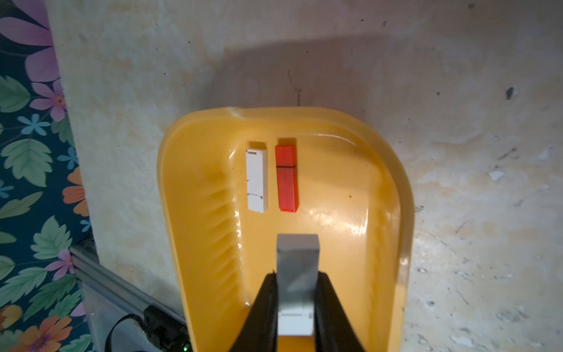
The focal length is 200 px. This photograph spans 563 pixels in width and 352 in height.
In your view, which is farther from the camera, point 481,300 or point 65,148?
point 65,148

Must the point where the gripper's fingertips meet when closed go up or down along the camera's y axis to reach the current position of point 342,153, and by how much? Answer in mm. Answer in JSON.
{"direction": "up", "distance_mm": 64}

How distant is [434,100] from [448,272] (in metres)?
0.12

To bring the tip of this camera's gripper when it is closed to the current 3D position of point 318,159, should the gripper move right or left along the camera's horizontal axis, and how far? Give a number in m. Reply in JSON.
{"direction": "right", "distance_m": 0.024}

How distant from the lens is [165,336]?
29.9 centimetres

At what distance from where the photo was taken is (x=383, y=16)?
12.6 cm

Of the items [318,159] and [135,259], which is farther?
[135,259]

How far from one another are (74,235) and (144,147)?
331 millimetres

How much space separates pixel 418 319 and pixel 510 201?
110mm

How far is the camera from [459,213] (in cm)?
13.6

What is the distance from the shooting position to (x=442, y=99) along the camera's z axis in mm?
125

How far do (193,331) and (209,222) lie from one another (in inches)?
3.51

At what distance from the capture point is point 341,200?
0.16m

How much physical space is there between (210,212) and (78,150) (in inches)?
11.15

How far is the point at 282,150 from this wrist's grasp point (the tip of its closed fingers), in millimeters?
92

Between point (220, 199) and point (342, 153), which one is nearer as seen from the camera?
point (342, 153)

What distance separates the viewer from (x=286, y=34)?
149 millimetres

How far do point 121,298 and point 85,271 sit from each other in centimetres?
10.8

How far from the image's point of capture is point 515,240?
129 mm

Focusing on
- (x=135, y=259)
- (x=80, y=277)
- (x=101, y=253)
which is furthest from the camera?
(x=80, y=277)

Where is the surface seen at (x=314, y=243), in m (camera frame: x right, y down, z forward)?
(0.011, 0.026, 0.078)

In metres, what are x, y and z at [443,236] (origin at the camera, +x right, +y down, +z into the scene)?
(0.113, 0.043, 0.143)

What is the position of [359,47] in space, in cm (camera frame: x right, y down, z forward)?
(4.9, -8.0, 13.4)

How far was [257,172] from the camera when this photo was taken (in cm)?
17.3

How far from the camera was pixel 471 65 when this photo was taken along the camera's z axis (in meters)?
0.12

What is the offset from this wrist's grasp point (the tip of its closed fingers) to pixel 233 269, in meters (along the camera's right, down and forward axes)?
(-0.057, 0.044, 0.111)

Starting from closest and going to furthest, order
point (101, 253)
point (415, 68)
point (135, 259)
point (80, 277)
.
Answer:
point (415, 68), point (135, 259), point (101, 253), point (80, 277)
